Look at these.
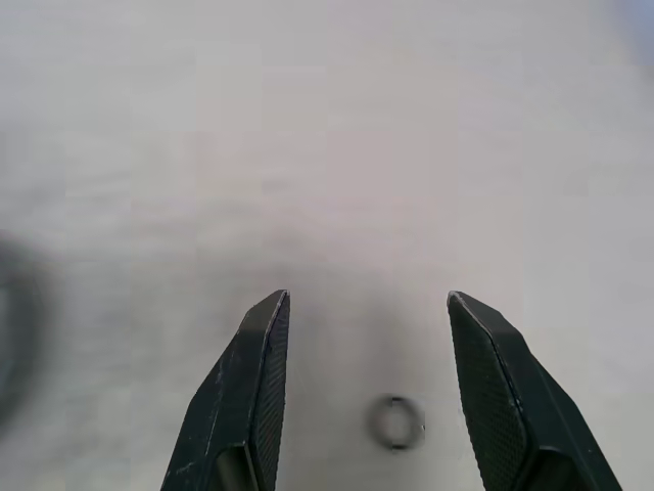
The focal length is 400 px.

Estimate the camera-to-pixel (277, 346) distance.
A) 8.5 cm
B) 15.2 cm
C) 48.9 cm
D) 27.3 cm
A
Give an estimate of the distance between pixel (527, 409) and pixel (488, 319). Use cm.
2.2 cm.
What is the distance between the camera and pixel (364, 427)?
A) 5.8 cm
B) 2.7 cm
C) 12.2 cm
C
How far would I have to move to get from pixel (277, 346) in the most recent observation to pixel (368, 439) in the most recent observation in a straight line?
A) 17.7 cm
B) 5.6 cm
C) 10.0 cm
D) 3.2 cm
B
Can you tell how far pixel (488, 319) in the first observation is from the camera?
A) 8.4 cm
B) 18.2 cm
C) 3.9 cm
A
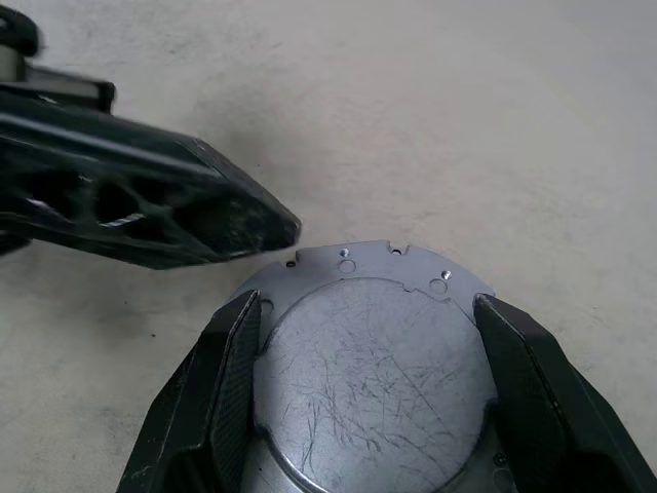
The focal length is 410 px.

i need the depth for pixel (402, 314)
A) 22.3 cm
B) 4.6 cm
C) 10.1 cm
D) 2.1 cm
C
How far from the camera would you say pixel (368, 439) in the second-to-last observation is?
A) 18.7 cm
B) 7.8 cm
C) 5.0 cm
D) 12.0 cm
D
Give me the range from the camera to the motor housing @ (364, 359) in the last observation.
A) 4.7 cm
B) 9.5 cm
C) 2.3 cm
B
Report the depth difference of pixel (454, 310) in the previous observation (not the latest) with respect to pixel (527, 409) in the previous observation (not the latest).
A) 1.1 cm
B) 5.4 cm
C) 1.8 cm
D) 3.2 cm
D
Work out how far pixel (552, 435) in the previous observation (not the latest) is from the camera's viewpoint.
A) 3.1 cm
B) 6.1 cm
B
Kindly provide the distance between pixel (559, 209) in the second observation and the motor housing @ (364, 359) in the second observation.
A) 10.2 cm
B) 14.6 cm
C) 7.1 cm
A
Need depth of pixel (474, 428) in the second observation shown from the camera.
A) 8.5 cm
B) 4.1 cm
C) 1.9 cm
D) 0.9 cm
A
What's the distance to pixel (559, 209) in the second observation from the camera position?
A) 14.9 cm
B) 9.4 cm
A
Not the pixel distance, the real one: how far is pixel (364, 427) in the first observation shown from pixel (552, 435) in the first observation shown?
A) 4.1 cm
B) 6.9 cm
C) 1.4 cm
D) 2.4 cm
B
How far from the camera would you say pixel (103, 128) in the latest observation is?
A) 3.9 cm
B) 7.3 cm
B
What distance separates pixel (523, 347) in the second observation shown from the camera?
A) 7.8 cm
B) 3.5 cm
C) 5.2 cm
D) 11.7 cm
A
